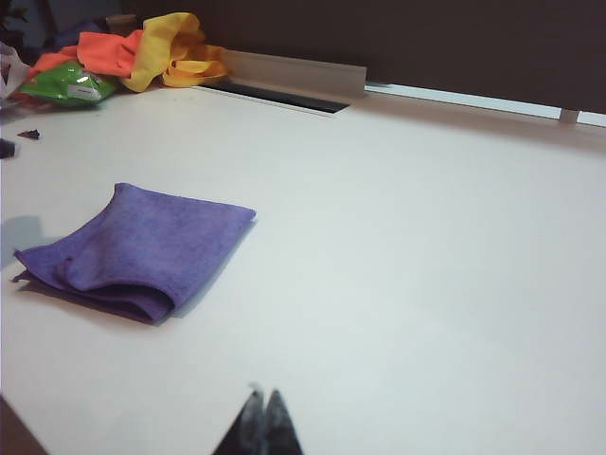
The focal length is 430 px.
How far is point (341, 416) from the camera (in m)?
0.25
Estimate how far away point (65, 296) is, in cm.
35.3
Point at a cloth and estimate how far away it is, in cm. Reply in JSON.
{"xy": [154, 245], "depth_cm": 36.2}
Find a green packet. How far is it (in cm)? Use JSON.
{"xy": [68, 85], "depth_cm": 77.4}
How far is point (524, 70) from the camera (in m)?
0.62
